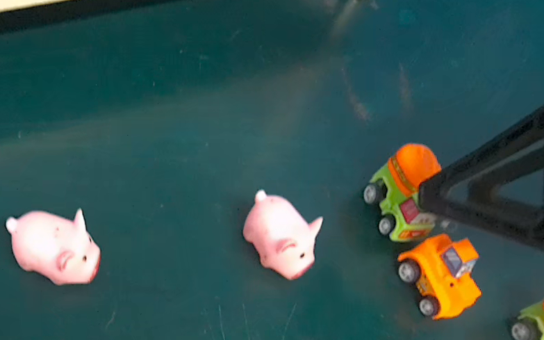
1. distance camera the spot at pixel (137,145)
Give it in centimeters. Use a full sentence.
The spot at pixel (137,145) appears at a camera distance of 30.0 centimeters.
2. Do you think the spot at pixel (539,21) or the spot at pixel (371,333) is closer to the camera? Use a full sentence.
Out of the spot at pixel (539,21) and the spot at pixel (371,333), closest to the camera is the spot at pixel (371,333).
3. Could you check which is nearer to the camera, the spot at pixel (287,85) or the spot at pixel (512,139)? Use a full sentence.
Of the spot at pixel (512,139) and the spot at pixel (287,85), the one nearer the lens is the spot at pixel (512,139).
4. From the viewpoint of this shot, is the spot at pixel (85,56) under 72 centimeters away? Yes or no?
Yes
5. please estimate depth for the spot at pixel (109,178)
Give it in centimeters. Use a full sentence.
The depth of the spot at pixel (109,178) is 27.8 centimeters.
